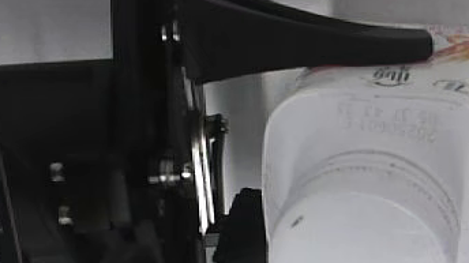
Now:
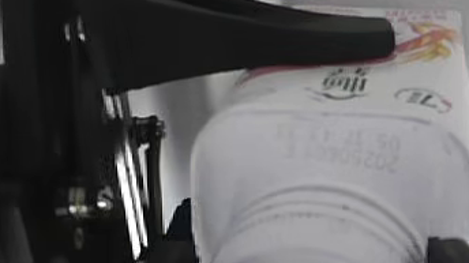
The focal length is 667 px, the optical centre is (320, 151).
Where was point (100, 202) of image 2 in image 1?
[184, 173]
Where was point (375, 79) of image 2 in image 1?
[417, 73]
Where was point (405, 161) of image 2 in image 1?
[442, 133]
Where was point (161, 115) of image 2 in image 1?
[225, 115]
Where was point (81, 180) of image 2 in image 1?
[170, 154]
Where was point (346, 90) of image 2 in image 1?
[393, 80]
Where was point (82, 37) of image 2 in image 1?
[176, 37]
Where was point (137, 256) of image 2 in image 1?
[204, 231]
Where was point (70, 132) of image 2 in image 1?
[160, 116]
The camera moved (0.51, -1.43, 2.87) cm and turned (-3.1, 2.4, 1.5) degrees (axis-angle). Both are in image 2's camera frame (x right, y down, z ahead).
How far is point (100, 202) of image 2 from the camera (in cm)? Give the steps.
Same point in image 1: (184, 173)
Lens distortion: small
With the camera's turn undone = (184, 173) rotated by (3.1, -2.4, -1.5) degrees = (155, 141)
Disparity in y = 141 - 202 = -61 px
Pixels from centre = 141 - 151 = -10 px
Depth = (focal length × move down - pixels from centre × move ahead) / disparity = (667 × (-1.43) - (-10) × 2.87) / (-61) = (-953.81 - (-28.7)) / (-61) = -925.11 / (-61) = 15.2 cm
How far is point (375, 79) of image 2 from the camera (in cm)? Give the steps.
Same point in image 1: (417, 73)
Lens distortion: small
With the camera's turn undone = (417, 73) rotated by (3.1, -2.4, -1.5) degrees = (387, 34)
Disparity in y = 34 - 79 = -45 px
Pixels from centre = 34 - 151 = -117 px
Depth = (focal length × move down - pixels from centre × move ahead) / disparity = (667 × (-1.43) - (-117) × 2.87) / (-45) = (-953.81 - (-335.79)) / (-45) = -618.02 / (-45) = 13.7 cm
